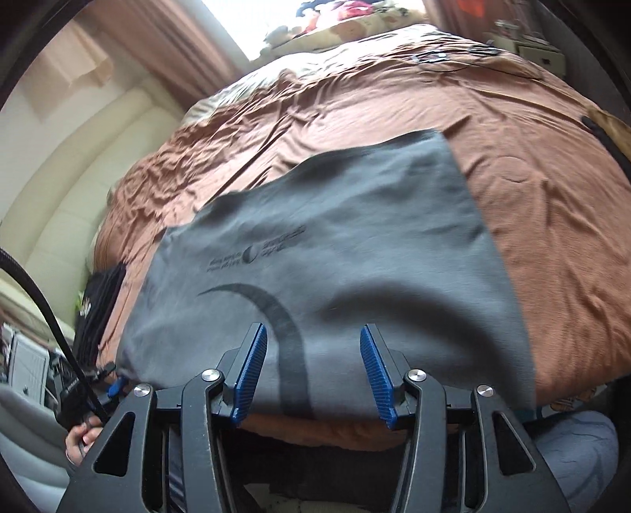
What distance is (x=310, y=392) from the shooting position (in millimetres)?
160

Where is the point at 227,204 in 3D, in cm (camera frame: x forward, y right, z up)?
(40.4, -15.3, 10.3)

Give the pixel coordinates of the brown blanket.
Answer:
[552, 220]

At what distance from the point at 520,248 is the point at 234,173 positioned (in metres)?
0.560

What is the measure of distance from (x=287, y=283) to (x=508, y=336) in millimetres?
200

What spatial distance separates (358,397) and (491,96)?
51.1 cm

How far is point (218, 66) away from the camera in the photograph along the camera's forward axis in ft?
3.120

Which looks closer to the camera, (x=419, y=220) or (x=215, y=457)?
(x=215, y=457)

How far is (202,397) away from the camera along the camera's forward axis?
0.203 ft

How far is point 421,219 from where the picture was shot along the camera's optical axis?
0.215 m

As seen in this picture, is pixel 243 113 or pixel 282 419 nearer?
pixel 282 419

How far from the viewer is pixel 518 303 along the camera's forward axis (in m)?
0.128

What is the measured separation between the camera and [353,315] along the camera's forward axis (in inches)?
7.48

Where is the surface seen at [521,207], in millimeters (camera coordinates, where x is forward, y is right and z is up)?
(159, 186, 50)

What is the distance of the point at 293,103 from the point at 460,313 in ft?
2.082

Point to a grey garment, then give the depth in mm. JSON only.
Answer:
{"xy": [355, 244], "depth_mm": 233}

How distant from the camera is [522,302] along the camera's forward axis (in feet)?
0.419

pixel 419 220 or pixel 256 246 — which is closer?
pixel 419 220

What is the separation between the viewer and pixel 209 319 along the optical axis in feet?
0.907
